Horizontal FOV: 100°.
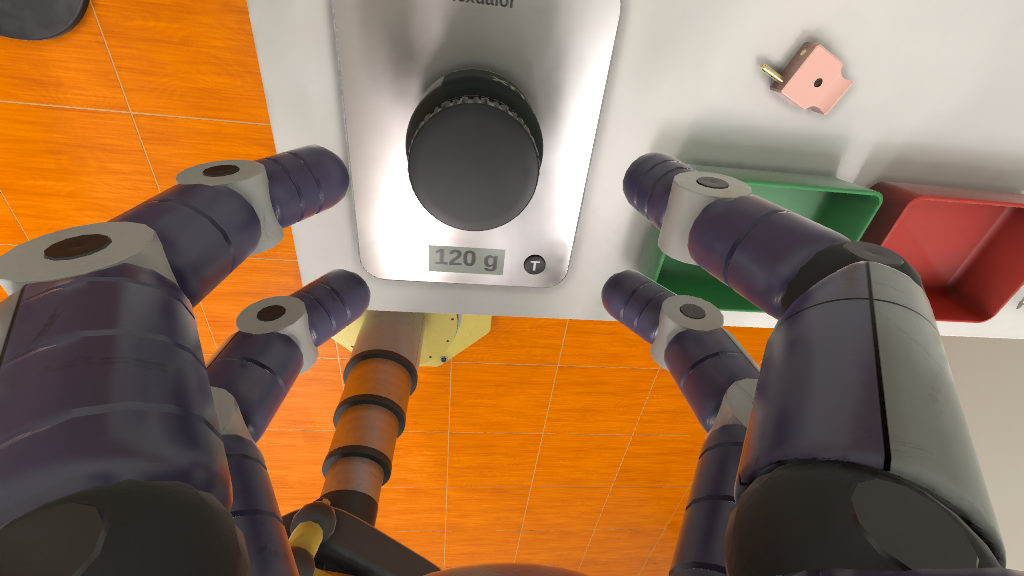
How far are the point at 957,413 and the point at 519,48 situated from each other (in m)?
0.267

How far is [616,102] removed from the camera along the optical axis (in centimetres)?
30.4

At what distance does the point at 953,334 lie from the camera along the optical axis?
1.490ft

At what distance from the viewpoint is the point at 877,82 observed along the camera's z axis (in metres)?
0.307

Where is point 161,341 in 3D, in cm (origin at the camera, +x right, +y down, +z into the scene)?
(-6.3, 1.0, 7.8)

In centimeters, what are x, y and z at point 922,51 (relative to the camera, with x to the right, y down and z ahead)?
(28.3, -16.3, 29.8)

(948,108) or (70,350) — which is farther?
(948,108)

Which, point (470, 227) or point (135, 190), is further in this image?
point (135, 190)

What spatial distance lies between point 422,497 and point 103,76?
1.847 metres

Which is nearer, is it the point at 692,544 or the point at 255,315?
the point at 692,544

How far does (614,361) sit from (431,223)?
1373mm

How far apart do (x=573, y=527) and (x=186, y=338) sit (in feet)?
8.240

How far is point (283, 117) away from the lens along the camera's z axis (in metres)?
0.296

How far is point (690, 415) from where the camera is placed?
1.790 meters

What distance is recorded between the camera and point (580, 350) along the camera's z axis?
1.547 meters

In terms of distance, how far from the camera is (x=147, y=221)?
0.110 metres

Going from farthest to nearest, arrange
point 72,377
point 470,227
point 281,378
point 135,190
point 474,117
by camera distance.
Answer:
point 135,190 > point 470,227 > point 474,117 > point 281,378 > point 72,377

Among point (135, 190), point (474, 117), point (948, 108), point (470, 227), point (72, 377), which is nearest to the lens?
point (72, 377)

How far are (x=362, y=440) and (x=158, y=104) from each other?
0.931m

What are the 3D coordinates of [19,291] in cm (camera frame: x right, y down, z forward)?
(-9.5, 0.1, 8.4)

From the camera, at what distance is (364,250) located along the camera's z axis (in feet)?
1.103

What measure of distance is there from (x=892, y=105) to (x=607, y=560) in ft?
9.032

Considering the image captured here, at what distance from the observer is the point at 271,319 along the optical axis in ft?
0.563
